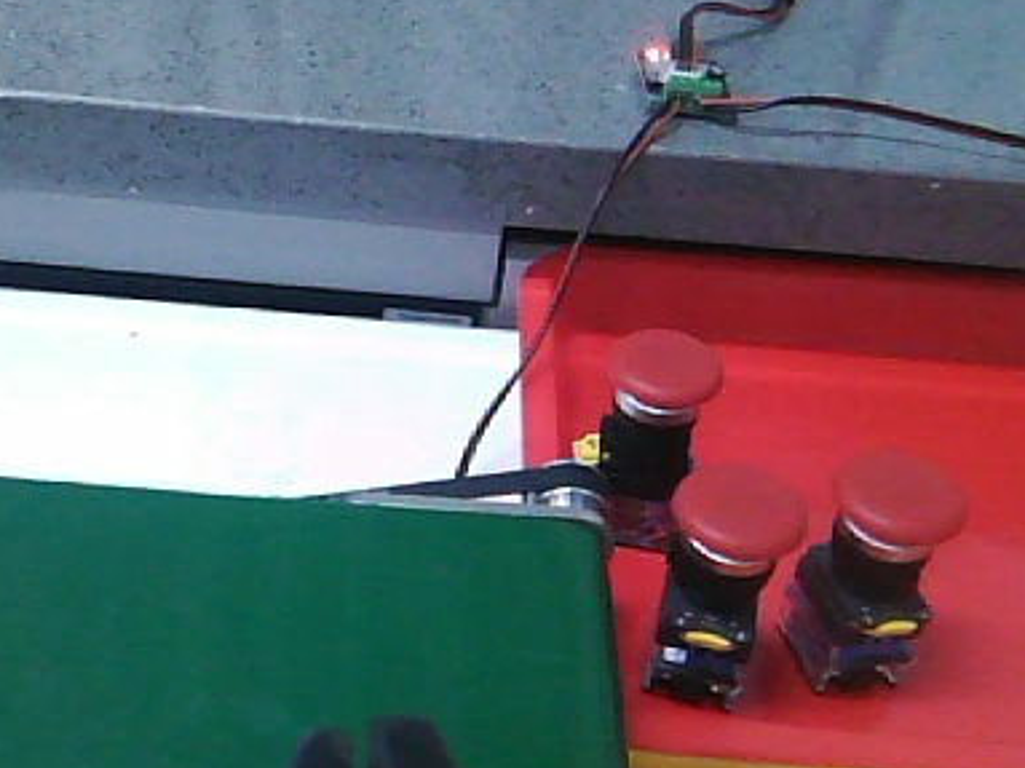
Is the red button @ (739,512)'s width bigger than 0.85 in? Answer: Yes
